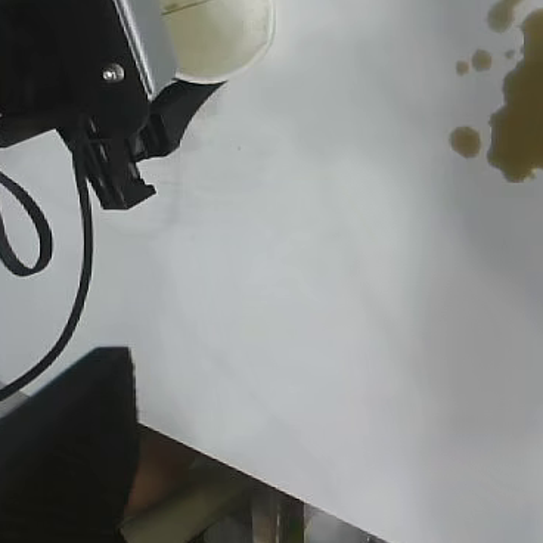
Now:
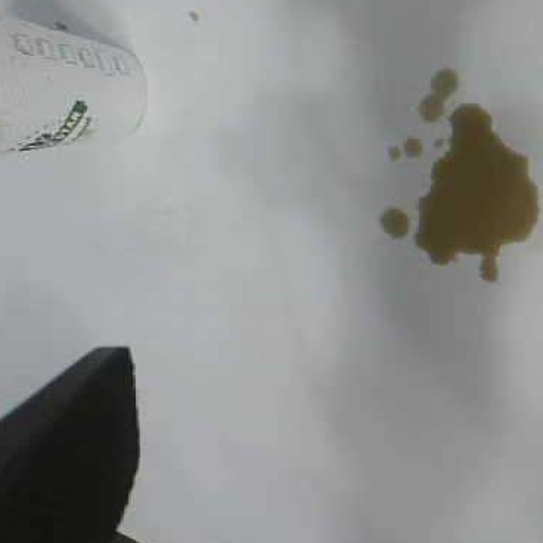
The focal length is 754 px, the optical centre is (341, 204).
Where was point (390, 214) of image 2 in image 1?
[460, 133]
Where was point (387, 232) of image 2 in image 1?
[458, 152]
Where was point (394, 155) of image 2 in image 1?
[462, 70]
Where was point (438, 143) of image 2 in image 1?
[509, 54]
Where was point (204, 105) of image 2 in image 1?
[261, 33]
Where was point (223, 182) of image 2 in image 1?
[286, 111]
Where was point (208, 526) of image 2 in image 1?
[294, 449]
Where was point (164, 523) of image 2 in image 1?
[251, 447]
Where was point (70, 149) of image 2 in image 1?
hidden
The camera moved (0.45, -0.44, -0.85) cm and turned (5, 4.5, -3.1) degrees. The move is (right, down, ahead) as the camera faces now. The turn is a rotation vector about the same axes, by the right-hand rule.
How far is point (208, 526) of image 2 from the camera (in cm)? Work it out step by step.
Match in image 1: (294, 449)
Lens distortion: small
With the camera's turn undone = (294, 449) rotated by (-5, -4.5, 3.1) degrees = (216, 522)
Parallax in x = 216 − 208 = 8 px, too small to triangulate
Estimated depth ≈ 43.3 cm
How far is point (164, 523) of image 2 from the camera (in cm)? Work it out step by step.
Match in image 1: (251, 447)
Lens distortion: small
With the camera's turn undone = (251, 447) rotated by (-5, -4.5, 3.1) degrees = (171, 519)
Parallax in x = 171 − 164 = 7 px, too small to triangulate
Estimated depth ≈ 45.1 cm
